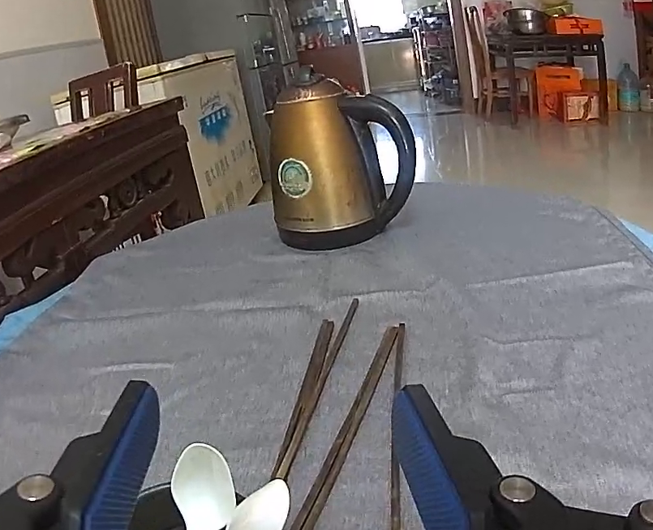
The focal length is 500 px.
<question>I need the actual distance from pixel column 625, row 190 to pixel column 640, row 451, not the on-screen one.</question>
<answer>247.7 cm</answer>
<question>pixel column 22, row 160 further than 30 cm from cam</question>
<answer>yep</answer>
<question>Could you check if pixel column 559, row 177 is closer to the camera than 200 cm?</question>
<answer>nope</answer>
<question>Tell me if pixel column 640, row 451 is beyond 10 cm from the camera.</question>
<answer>yep</answer>
